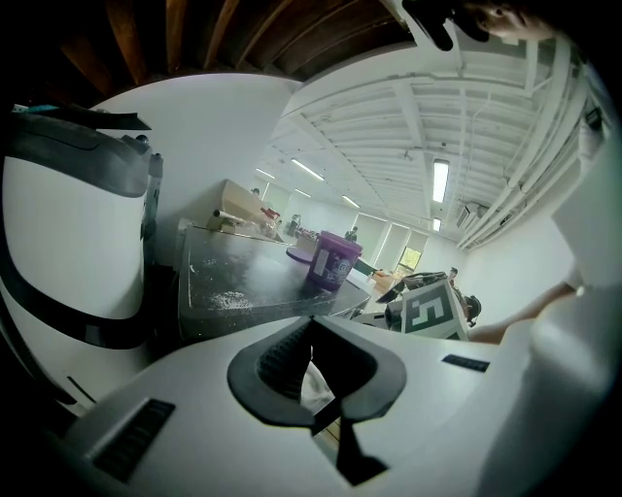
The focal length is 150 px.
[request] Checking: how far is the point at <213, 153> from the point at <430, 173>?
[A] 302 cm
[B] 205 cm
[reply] [A]
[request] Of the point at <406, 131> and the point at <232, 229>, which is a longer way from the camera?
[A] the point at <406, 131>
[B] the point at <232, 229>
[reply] [A]
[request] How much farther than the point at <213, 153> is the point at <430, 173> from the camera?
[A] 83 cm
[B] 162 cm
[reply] [A]
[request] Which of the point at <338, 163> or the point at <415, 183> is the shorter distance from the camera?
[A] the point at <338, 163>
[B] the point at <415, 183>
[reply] [B]
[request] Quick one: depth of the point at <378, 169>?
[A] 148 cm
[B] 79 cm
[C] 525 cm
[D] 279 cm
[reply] [D]
